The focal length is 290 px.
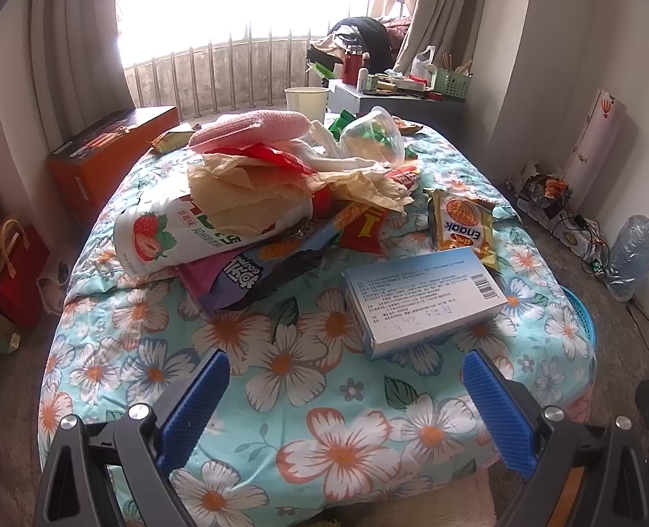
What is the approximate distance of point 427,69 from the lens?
3.439 ft

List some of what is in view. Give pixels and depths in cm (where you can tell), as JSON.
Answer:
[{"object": "orange box", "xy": [104, 155]}, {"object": "yellow Enaak packet", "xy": [464, 230], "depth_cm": 29.1}, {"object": "light blue box", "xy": [422, 305], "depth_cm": 20.9}, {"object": "dark snack wrapper", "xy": [268, 272], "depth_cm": 22.4}, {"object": "flowered bed", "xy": [296, 408], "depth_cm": 18.3}, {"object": "clear plastic cup", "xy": [375, 139]}]

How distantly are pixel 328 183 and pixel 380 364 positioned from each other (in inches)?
5.97

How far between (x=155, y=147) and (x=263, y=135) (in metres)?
0.341

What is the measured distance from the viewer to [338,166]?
27.9cm

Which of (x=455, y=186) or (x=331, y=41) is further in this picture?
(x=331, y=41)

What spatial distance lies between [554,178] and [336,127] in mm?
1318

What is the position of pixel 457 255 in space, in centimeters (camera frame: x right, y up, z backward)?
(12.2, 0.8, -24.7)

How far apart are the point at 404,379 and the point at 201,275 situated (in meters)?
0.190

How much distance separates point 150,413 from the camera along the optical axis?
0.210 ft

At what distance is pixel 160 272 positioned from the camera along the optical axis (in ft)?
0.831

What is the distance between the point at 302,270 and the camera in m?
0.227

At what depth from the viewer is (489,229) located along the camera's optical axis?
11.86 inches

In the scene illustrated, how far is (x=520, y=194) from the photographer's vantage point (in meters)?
1.111

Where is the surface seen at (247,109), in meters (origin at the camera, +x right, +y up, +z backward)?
(-0.625, 1.227, -2.010)

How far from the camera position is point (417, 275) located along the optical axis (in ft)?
0.750

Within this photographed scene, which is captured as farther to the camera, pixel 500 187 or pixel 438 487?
pixel 500 187

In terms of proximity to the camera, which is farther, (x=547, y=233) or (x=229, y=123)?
(x=547, y=233)
